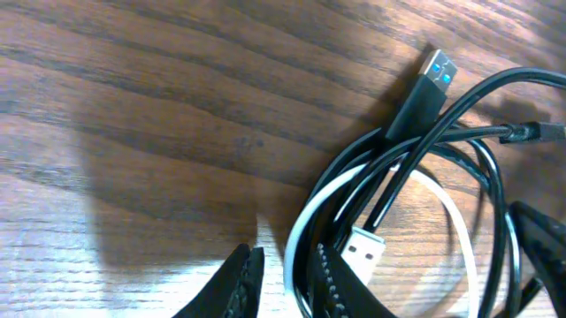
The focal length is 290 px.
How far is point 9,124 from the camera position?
7.6 cm

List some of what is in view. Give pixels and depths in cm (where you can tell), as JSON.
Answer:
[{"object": "white plug", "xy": [363, 247], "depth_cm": 9.8}, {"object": "usb cable", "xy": [426, 81]}]

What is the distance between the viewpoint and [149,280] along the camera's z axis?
93mm

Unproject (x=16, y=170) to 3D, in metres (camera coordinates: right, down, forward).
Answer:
(-0.073, 0.003, 0.078)

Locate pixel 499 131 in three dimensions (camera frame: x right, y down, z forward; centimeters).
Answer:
(8.5, -1.1, 11.2)

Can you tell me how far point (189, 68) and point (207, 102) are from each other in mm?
11

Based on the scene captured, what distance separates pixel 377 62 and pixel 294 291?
8.9 centimetres

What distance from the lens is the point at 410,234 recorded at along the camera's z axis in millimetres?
122

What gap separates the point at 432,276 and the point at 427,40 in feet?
0.332

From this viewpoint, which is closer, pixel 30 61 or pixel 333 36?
pixel 30 61

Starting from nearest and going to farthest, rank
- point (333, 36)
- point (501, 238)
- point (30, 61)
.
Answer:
point (30, 61) → point (333, 36) → point (501, 238)

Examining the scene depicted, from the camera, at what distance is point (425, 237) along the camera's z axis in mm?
124

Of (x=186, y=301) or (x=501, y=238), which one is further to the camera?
(x=501, y=238)

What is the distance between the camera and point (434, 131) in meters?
0.100

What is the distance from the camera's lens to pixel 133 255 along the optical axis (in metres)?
0.090

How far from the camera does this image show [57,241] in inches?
3.28

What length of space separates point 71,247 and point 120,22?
0.067 metres

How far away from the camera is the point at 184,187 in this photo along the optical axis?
9.1 cm
